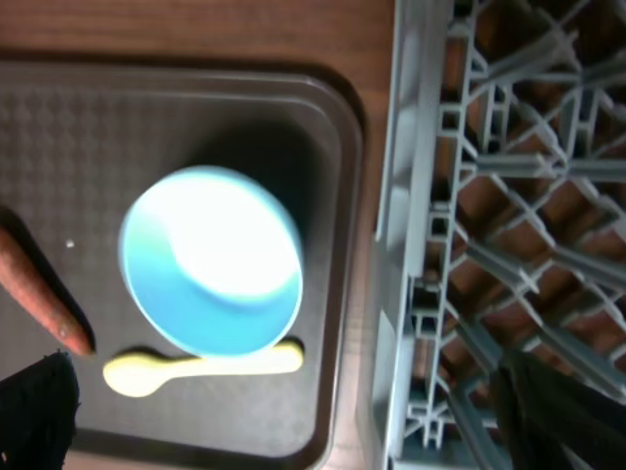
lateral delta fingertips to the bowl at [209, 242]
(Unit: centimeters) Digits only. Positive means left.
4.8

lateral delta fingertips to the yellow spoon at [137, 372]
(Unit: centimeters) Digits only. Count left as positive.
10.9

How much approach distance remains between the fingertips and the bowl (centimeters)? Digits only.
19.4

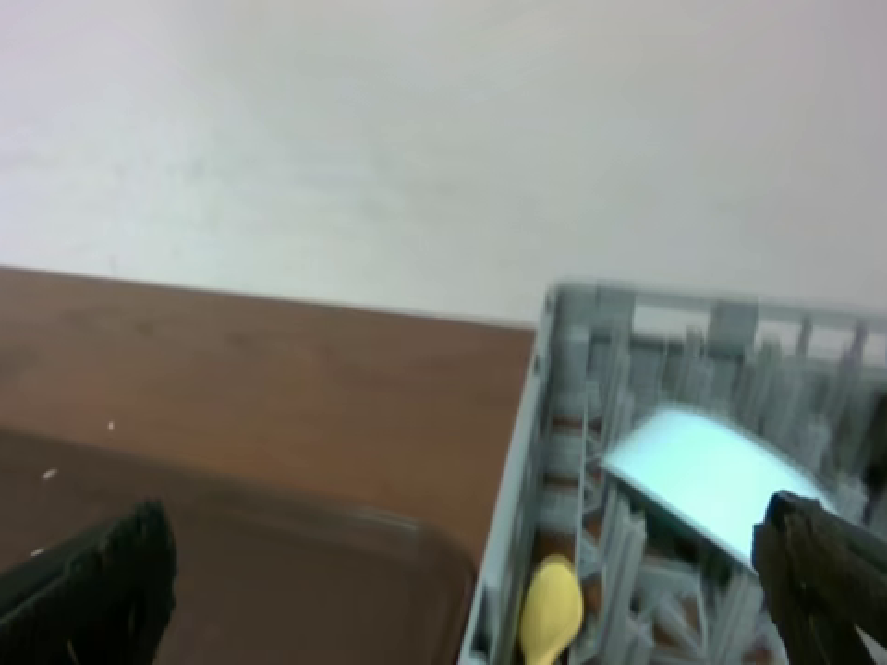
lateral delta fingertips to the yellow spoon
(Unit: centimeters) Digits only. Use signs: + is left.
-4.8

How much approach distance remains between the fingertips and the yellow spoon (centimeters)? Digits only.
14.1

